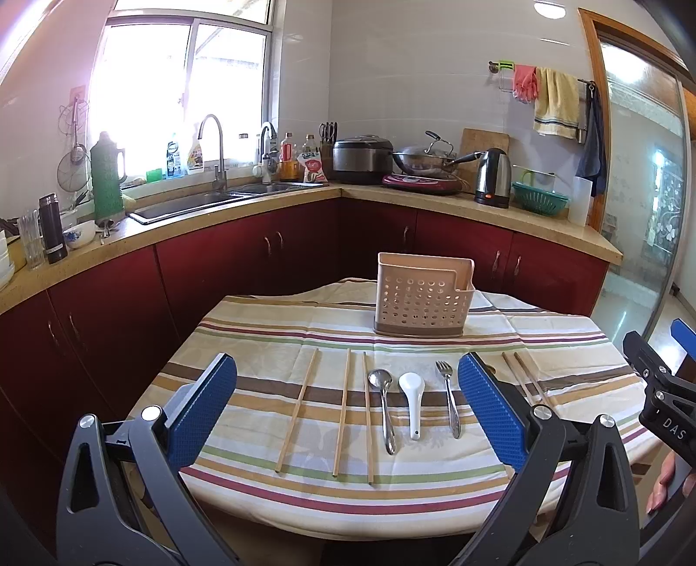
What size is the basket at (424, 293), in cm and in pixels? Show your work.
Actual size ≈ 15.9 cm
Edge pixels: (422, 337), (427, 256)
Size in pixels = √((427 − 422)² + (337 − 256)²) = 81 px
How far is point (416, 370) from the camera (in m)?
0.427
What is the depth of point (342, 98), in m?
1.558
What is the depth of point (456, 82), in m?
1.093
